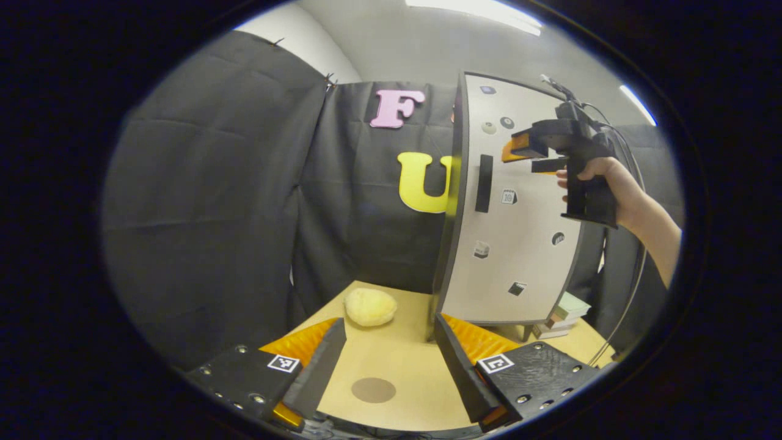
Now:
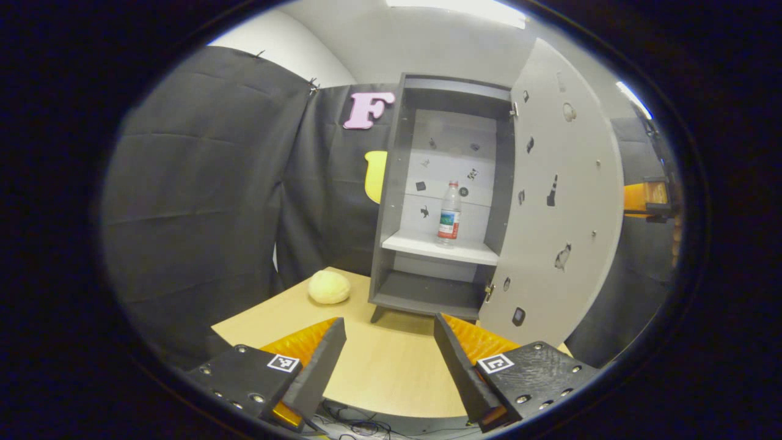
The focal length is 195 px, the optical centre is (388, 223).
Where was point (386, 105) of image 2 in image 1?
[416, 104]
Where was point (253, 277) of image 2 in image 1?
[267, 296]
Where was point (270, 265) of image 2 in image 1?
[287, 282]
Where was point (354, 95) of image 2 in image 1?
[380, 92]
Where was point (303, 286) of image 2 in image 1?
[338, 307]
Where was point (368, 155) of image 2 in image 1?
[401, 157]
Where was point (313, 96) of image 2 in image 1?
[331, 92]
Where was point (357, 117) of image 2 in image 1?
[385, 115]
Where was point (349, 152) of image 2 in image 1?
[378, 153]
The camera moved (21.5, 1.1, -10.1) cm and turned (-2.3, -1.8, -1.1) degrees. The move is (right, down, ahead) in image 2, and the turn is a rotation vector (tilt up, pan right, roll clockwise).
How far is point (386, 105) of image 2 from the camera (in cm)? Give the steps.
In image 1: (416, 104)
Lens distortion: too large to triangulate
Estimated depth: about 98.8 cm
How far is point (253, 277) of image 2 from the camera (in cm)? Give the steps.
In image 1: (267, 296)
Lens distortion: too large to triangulate
Estimated depth: about 92.0 cm
